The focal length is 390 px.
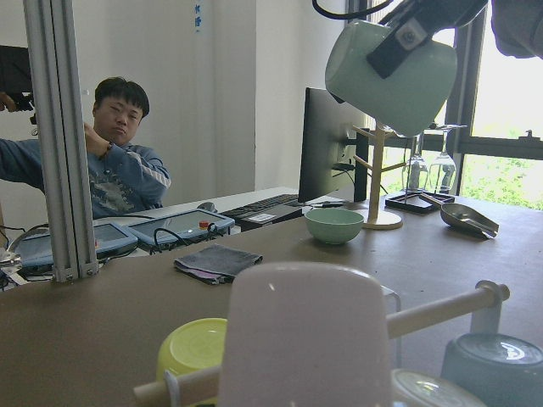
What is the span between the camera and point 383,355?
11.6 cm

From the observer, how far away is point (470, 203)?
126.5 cm

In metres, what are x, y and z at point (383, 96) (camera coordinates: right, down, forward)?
(0.089, -0.088, 0.316)

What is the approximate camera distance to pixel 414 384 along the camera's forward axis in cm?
19.7

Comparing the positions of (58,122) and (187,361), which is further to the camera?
(58,122)

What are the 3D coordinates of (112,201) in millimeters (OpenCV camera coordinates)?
(-563, -16, 1395)

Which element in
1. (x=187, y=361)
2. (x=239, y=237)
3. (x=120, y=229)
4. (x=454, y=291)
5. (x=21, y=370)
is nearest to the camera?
(x=187, y=361)

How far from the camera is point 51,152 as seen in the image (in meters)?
0.614

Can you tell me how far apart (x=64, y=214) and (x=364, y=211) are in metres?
0.780

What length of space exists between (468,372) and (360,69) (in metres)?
0.221

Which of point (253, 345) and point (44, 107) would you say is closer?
point (253, 345)

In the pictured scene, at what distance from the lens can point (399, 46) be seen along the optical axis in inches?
11.35

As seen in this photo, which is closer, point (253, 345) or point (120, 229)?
point (253, 345)

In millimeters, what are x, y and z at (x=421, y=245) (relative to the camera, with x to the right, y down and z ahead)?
(330, 88, 872)

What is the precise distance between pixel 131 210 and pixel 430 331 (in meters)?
1.175

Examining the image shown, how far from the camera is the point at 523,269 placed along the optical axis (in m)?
0.745

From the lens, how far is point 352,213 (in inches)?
36.33

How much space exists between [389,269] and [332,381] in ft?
2.195

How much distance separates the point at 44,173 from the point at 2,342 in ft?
0.836

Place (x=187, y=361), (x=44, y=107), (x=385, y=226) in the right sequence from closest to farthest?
(x=187, y=361), (x=44, y=107), (x=385, y=226)

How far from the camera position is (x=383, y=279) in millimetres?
695

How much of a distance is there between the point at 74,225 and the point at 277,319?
63.0 centimetres

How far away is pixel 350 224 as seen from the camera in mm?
832
